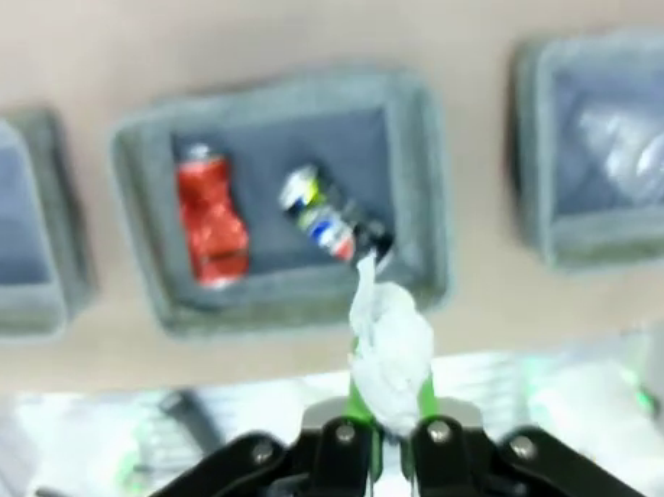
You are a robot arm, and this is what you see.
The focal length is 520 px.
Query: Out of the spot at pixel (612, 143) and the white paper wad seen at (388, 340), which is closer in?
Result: white paper wad seen at (388, 340)
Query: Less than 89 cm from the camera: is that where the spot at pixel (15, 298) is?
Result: Yes.
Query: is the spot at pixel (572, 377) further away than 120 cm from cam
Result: No.
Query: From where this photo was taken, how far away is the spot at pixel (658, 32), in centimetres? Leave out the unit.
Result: 45.6
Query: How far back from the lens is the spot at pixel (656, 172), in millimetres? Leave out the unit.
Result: 506
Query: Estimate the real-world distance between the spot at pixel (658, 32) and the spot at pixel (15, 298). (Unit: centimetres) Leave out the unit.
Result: 77.8
